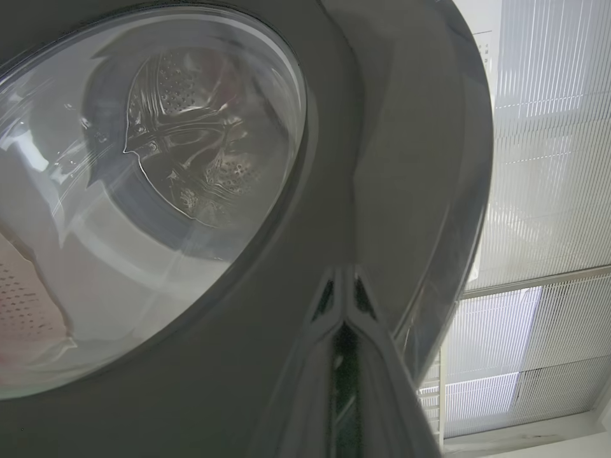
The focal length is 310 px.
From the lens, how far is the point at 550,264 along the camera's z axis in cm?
151.7

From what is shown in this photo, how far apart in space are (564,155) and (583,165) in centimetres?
11.9

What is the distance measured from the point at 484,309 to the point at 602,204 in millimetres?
822

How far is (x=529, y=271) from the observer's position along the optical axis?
1.553m

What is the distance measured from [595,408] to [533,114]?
93.86 inches

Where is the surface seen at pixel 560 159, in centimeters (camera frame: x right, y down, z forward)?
(116.9, -31.7, 125.2)

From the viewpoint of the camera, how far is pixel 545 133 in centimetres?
120.6

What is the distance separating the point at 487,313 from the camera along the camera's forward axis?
171.0 centimetres

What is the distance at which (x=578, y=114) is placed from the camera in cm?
115.0

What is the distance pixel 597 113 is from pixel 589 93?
0.354ft

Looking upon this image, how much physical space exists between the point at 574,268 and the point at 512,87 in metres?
1.094

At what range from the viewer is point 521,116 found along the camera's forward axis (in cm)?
118.3

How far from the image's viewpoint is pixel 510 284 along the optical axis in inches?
62.96

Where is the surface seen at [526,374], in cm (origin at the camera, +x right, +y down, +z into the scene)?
(151.1, 100.5, 192.7)

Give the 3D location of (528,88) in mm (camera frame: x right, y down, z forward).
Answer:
(917, -581, 1131)

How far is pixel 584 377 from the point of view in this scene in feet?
6.205

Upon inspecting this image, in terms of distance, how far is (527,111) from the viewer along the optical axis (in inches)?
46.08
